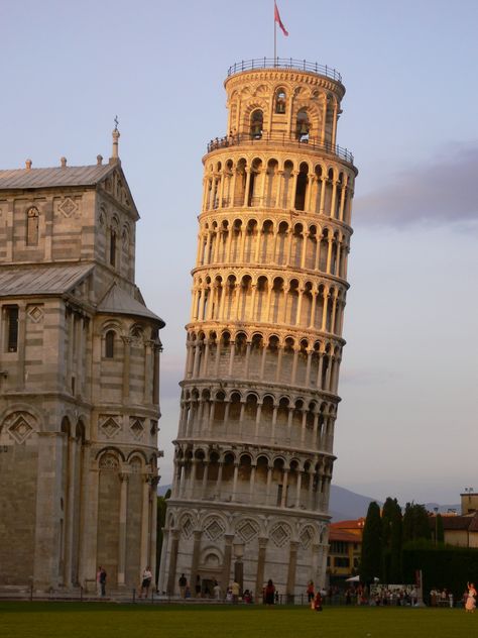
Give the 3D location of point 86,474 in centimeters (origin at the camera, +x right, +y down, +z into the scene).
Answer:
(-643, 656, 6500)

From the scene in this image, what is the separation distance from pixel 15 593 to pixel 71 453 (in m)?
6.84

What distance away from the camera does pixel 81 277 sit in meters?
65.6

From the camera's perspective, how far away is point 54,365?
205 feet

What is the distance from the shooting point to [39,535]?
200ft

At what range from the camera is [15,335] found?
6359 cm

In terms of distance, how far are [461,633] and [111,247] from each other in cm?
3327

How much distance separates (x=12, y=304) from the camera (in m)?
63.5

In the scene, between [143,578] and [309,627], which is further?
[143,578]

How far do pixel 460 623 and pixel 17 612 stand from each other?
1398 cm

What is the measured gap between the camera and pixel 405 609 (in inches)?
2808

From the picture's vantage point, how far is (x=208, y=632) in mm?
38719

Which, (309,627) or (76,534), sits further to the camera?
(76,534)

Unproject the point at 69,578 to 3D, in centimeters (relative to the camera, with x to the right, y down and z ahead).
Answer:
(-689, 1052, 6259)

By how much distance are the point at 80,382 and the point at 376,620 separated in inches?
760

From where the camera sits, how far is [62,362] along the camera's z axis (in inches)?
2473

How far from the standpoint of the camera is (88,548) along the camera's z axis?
64.6 m

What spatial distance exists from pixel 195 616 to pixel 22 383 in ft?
57.5

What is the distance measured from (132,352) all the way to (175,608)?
1466cm

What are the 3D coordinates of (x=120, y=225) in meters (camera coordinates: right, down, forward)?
(-5.47, -4.31, 71.38)

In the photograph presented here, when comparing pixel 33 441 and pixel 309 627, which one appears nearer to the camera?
pixel 309 627
